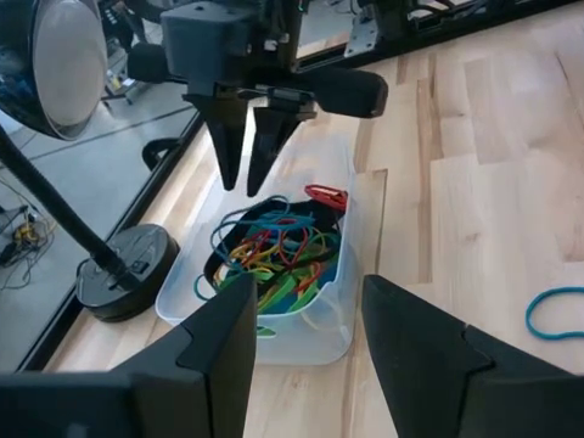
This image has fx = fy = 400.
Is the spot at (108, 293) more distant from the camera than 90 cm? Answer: no
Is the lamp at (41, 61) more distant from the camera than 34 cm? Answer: no
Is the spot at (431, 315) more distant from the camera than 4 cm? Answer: yes
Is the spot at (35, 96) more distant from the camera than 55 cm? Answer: no
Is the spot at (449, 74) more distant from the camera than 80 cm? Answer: no
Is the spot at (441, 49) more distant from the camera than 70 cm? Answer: no
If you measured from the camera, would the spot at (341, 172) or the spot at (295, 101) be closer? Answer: spot at (295, 101)
